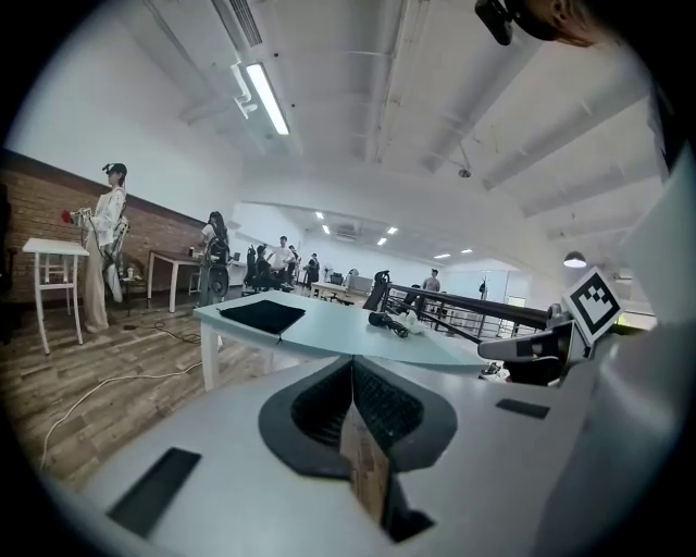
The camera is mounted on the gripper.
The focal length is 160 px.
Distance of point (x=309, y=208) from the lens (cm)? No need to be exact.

300 centimeters

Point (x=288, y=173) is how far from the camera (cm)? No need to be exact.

300 centimeters

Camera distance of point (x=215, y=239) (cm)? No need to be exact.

189 centimeters

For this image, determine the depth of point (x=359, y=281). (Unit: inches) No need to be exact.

110 inches

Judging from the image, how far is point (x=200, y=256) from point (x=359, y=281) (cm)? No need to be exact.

276 centimeters

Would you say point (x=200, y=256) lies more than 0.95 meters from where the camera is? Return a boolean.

true

